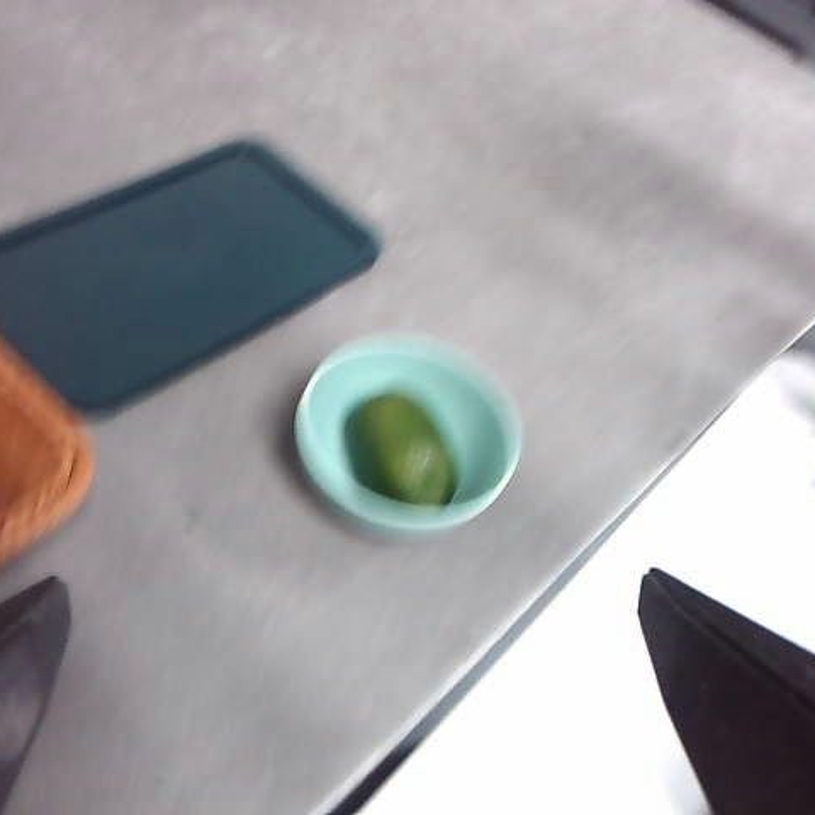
Q1. Is the gripper opening of 30 mm too narrow to fit around the avocado at (404, 450)? Yes or no?
A1. Yes.

Q2. Looking through the camera, how would the avocado at (404, 450) have to move, left/right, up/down and forward/back, to end up at the bowl at (484, 413)? Measure in mm. Roughly is fine. Count right and down and forward as positive.
A2. 48, -21, 20

